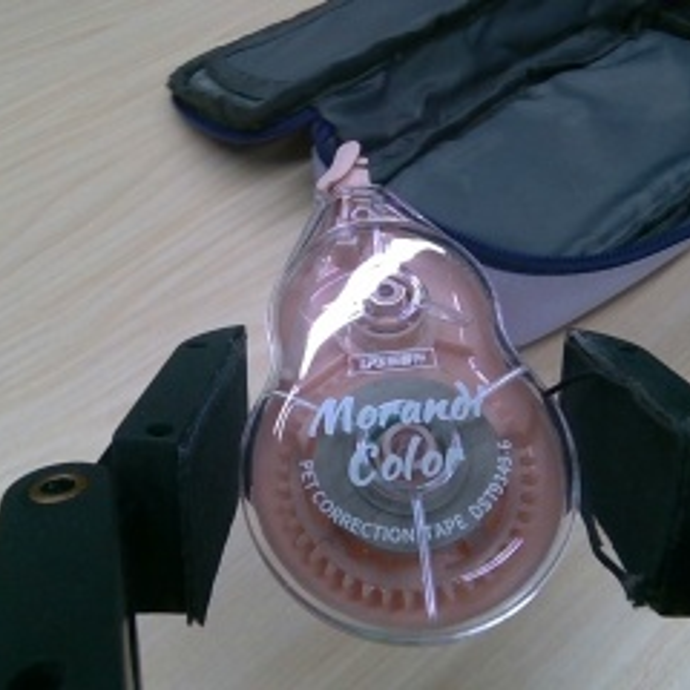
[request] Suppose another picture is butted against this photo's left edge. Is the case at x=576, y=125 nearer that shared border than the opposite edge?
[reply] no
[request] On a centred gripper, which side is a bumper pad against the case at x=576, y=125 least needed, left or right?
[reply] left
